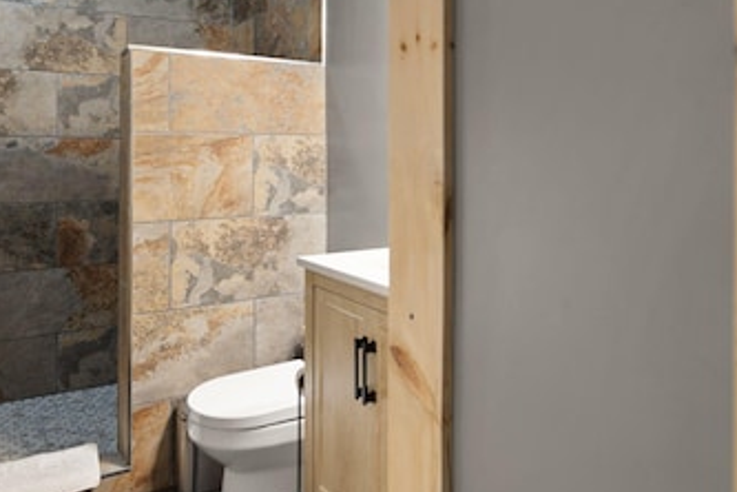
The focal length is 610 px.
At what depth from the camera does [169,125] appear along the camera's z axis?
2.26 meters

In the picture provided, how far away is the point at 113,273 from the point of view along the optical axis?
3.16 metres

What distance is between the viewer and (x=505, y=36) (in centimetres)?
75

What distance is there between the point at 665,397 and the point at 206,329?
6.74 ft

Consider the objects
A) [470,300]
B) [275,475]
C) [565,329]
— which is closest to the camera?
[565,329]

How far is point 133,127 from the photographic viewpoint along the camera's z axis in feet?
7.23

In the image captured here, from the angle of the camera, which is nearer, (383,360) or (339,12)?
(383,360)

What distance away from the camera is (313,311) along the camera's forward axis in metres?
1.63

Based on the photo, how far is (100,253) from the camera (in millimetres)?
3108

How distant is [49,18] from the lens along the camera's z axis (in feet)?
9.39

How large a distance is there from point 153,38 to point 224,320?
1602 mm

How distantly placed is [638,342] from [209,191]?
198 cm

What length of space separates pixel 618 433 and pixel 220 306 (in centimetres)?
198

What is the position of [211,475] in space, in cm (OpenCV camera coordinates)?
(-57, 81, 238)

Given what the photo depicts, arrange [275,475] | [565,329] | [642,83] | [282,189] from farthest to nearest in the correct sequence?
[282,189]
[275,475]
[565,329]
[642,83]

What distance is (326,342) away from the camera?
1.59 m

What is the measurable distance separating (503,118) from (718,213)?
0.30 m

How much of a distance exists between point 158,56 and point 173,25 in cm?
109

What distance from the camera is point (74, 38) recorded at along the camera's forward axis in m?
2.93

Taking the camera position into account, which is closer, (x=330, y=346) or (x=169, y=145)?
(x=330, y=346)

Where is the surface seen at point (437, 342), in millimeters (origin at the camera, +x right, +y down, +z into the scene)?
(97, 130, 894)

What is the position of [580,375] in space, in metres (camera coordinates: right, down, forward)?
(0.24, 0.14, 0.71)
